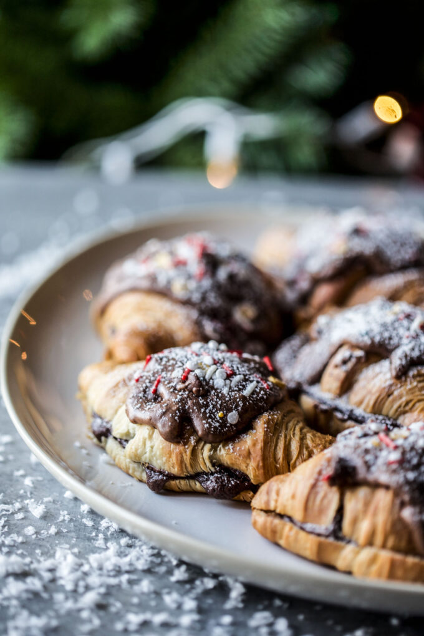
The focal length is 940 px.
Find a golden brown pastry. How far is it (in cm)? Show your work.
Location: (197, 421)
Opposite edges: (80, 398), (328, 444)
Size in pixels = sqrt((328 - 80)**2 + (444 - 398)**2) = 252 px
Physical size ~ 10.0 cm
Distance from the camera = focal length * physical size / size in pixels = 940 * 10.0 / 252 = 37.3 cm
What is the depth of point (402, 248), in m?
0.486
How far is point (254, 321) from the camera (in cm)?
47.0
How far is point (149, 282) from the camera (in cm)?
46.5
